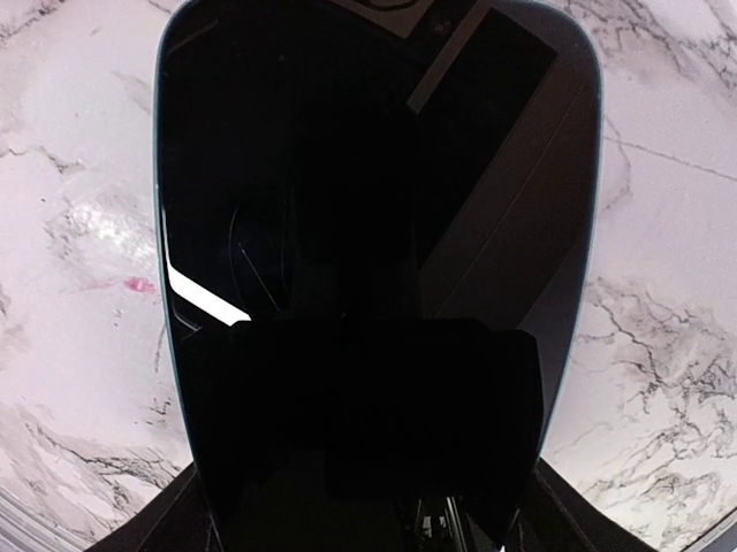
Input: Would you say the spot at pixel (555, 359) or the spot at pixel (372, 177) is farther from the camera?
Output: spot at pixel (555, 359)
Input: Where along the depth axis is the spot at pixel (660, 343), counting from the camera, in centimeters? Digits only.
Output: 10.1
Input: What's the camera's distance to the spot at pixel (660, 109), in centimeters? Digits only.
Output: 8.1
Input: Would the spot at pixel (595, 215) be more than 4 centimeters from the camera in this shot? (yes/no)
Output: Yes.
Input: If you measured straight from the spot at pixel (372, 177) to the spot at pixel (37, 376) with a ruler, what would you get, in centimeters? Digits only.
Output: 12.2
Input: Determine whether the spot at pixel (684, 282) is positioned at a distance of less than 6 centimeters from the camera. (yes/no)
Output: No.
